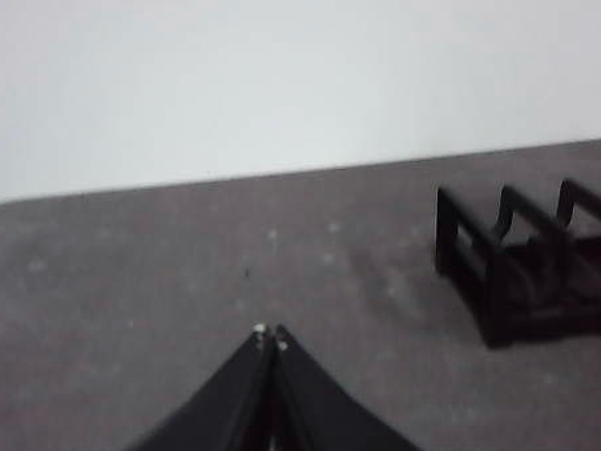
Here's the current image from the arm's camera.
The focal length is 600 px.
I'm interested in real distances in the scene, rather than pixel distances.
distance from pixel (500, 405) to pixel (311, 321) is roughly 152 millimeters
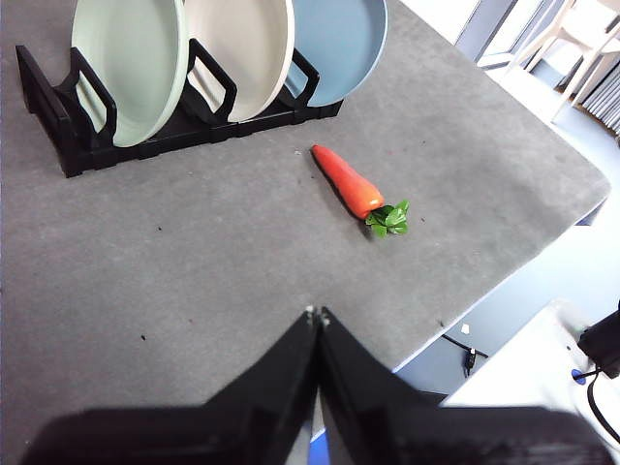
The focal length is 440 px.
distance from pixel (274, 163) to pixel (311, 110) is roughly 123 millimeters
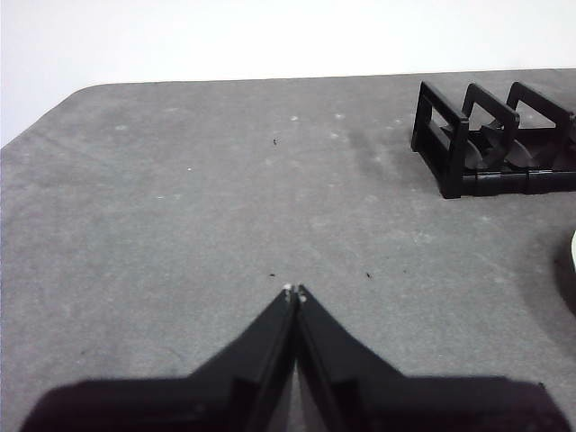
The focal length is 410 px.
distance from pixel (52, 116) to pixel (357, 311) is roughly 563 millimeters
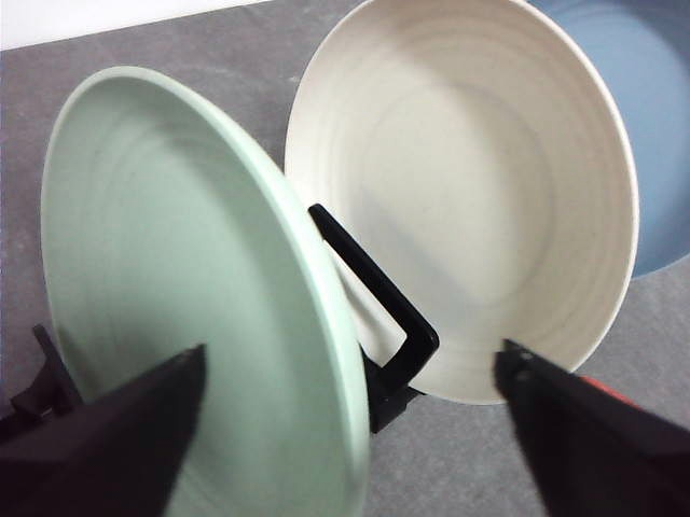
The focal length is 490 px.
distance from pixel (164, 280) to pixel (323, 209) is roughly 106 millimeters
